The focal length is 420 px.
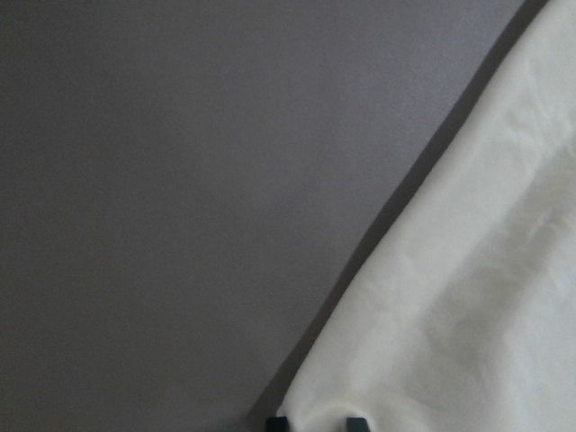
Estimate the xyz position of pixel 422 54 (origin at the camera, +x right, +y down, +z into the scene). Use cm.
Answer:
(5.4, -6.6, 16.8)

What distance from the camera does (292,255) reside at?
155mm

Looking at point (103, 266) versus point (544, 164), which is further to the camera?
point (544, 164)

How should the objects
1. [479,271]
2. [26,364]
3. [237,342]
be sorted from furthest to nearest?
[479,271] > [237,342] > [26,364]

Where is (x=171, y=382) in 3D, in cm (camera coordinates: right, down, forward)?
(-4.0, 5.6, 14.3)

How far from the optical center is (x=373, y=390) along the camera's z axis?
160 mm

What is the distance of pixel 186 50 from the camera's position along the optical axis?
138mm

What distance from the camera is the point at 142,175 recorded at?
136mm

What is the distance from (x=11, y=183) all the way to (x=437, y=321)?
15.9 cm

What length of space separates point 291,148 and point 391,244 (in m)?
0.055

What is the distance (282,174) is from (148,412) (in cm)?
9.4

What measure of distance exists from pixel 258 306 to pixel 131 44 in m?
0.097

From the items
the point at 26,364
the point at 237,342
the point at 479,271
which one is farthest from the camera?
the point at 479,271

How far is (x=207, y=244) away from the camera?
0.144 m

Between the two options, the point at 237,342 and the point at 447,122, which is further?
the point at 447,122

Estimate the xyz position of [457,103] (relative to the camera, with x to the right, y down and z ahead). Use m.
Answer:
(0.071, -0.048, 0.176)

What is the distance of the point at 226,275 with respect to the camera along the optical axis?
147 mm

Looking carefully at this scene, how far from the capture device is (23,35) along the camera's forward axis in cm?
12.2

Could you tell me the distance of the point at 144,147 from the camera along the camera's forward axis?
135mm

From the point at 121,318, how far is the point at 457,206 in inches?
5.34

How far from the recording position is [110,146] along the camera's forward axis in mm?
132

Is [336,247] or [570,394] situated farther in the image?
[570,394]

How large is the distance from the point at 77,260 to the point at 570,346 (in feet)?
0.662
